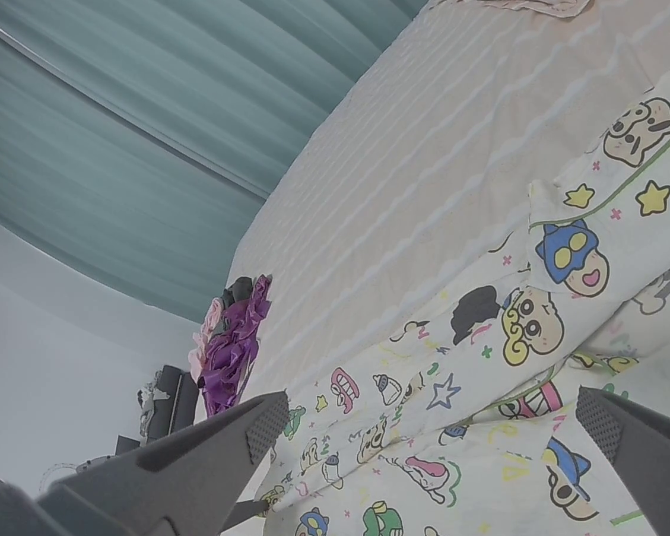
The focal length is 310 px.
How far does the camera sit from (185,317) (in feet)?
8.985

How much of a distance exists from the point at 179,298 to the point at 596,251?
9.208 ft

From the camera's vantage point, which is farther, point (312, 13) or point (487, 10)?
point (312, 13)

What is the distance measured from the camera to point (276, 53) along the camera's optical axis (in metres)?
1.271

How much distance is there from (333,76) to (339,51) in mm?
126

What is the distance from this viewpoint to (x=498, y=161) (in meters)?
0.259

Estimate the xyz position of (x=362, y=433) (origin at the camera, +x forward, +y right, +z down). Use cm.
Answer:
(26.1, 1.9, 14.8)

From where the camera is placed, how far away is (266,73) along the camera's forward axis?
1346 millimetres

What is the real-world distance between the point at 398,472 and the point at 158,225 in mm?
2200

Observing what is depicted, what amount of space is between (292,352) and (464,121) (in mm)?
437

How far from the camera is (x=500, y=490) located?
0.143 meters

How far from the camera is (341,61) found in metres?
1.286

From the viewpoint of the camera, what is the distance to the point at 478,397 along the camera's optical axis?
172mm

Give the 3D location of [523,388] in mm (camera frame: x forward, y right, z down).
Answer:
(162, 113, 79)

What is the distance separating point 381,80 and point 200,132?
1161mm

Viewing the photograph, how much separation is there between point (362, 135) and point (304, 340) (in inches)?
18.69

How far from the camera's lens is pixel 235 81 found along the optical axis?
1374 millimetres

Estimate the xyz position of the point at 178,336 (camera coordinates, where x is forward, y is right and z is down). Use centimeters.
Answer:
(268.3, -139.6, 60.2)

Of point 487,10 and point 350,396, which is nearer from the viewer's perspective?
point 350,396

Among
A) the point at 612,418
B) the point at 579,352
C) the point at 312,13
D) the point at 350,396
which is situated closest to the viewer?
the point at 612,418

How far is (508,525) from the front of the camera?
0.419ft

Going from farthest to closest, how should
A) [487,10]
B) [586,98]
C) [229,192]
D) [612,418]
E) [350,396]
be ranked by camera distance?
[229,192] → [487,10] → [350,396] → [586,98] → [612,418]

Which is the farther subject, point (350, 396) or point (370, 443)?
point (350, 396)
